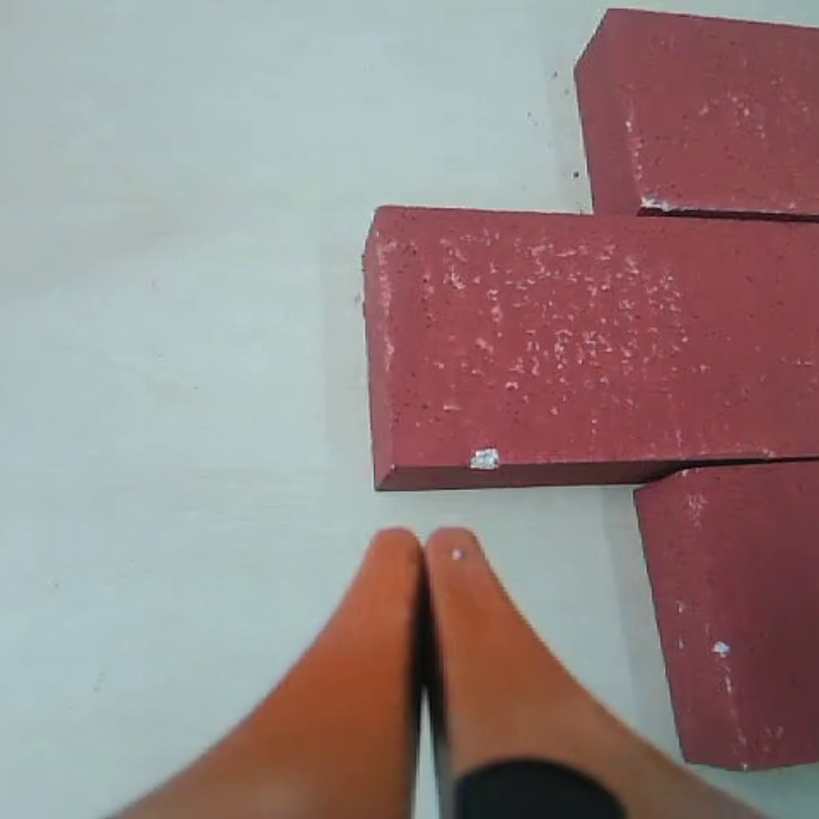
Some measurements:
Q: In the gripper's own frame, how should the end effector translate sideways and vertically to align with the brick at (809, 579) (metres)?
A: Right by 0.164 metres and down by 0.135 metres
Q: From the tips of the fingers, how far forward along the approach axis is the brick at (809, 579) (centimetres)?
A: Around 20.2 centimetres
